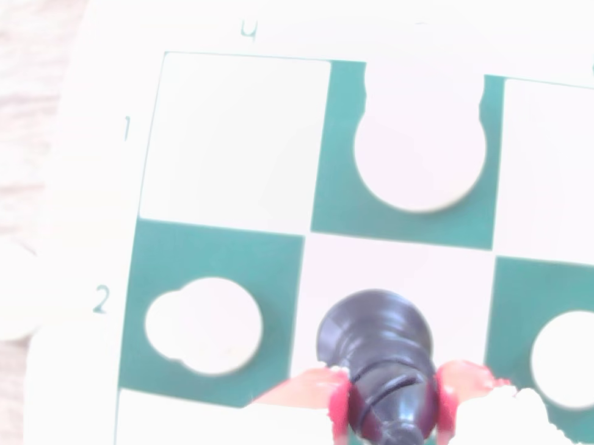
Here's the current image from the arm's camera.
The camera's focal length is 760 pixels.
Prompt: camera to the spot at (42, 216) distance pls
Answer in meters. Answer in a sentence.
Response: It's roughly 0.164 m from the lens.

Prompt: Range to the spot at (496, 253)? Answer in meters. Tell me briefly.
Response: 0.146 m or so.

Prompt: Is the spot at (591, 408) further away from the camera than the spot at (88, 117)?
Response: no

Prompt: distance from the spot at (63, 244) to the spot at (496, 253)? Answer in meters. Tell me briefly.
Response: Roughly 0.093 m.

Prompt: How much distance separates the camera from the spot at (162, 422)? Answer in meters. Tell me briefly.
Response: Looks like 0.153 m.

